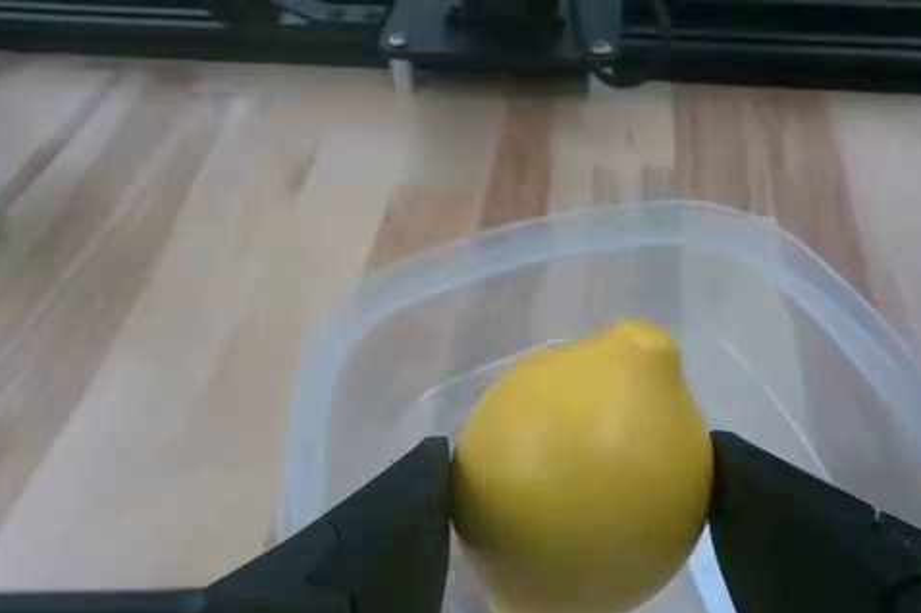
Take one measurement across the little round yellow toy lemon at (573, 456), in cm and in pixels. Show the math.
Real size ≈ 4.3 cm
Edges: (535, 353), (629, 608)
Apparent size = sqrt((629 - 535)^2 + (608 - 353)^2) = 272 px
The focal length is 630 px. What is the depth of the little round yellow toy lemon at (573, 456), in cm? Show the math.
Distance from the camera = focal length * real size / apparent size = 630 * 4.3 / 272 = 10.0 cm
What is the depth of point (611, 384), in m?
0.095
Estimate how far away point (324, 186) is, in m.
0.293
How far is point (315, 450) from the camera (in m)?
0.163
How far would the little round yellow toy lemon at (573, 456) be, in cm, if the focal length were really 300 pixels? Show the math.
Distance from the camera = focal length * real size / apparent size = 300 * 4.3 / 272 = 4.7 cm
